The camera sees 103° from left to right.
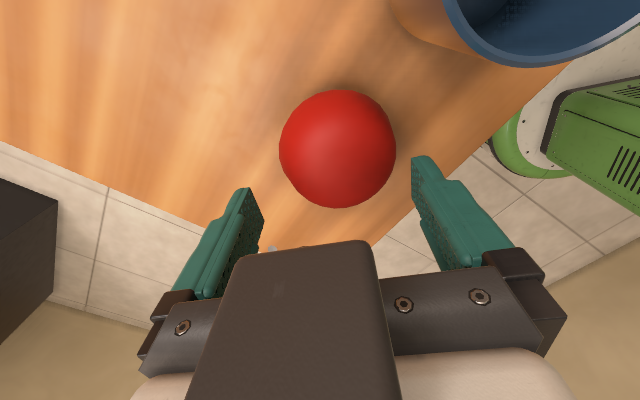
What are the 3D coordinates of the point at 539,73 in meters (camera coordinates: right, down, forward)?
(0.157, -0.090, 0.183)

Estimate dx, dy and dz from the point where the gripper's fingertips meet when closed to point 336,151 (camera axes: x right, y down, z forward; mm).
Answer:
(3, -24, -7)

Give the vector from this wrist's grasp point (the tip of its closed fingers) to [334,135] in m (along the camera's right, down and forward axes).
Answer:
(0.002, -0.032, -0.009)

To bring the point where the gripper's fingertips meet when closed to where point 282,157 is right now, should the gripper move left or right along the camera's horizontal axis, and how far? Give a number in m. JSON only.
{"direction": "left", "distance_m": 0.033}

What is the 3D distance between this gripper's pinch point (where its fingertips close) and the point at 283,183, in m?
0.093

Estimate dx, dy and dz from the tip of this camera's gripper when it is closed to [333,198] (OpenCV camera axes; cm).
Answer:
(0.2, 0.4, 1.4)

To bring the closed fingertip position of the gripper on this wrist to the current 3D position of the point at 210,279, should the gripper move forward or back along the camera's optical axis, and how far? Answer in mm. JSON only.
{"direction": "back", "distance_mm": 57}

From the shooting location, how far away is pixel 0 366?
159.7 centimetres

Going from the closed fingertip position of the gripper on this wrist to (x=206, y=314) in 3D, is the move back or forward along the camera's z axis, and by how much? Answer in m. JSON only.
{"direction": "back", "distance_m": 0.084}

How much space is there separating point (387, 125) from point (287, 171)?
7.2cm

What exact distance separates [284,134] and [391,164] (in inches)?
2.90

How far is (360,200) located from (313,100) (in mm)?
73

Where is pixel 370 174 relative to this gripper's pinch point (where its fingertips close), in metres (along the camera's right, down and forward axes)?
(0.025, -0.011, 0.006)

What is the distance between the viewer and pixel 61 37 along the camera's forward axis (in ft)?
0.579

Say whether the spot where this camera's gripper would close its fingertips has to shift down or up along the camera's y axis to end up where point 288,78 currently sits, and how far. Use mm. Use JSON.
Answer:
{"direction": "up", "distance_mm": 84}

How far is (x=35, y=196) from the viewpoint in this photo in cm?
133.6

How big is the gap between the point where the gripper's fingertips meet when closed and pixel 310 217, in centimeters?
10.9

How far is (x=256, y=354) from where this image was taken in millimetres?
40

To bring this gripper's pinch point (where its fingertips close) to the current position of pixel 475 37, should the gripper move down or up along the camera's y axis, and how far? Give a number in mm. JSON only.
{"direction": "up", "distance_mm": 53}

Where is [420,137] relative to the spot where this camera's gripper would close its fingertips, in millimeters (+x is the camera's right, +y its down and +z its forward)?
(76, -47, 54)
